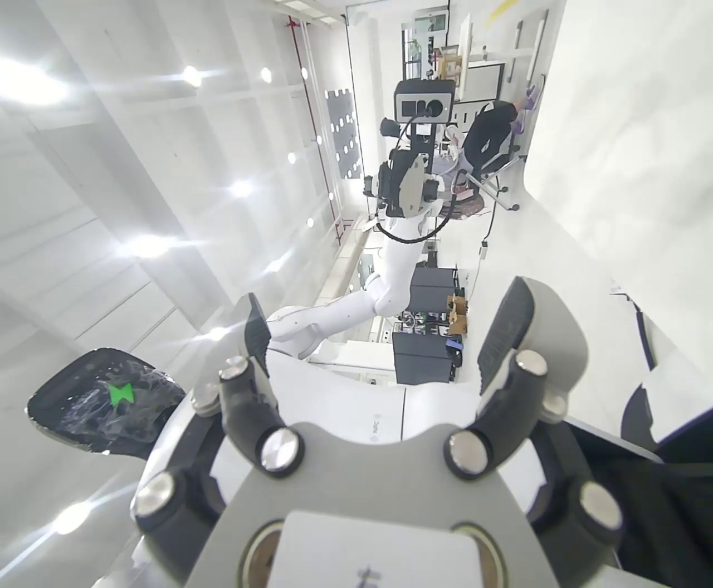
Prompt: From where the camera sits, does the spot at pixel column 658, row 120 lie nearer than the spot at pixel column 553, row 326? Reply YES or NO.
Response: NO.

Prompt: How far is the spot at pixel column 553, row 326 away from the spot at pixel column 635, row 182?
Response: 0.37 metres.

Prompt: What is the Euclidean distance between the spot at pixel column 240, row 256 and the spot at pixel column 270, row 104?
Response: 3.30 metres.

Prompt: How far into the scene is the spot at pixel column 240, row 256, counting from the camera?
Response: 4.70 metres.

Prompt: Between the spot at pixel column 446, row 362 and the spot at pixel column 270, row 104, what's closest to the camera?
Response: The spot at pixel column 446, row 362.

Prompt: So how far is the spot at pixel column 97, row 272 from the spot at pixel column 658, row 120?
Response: 4.15 metres.

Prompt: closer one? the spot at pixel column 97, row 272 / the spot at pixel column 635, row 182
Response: The spot at pixel column 635, row 182.

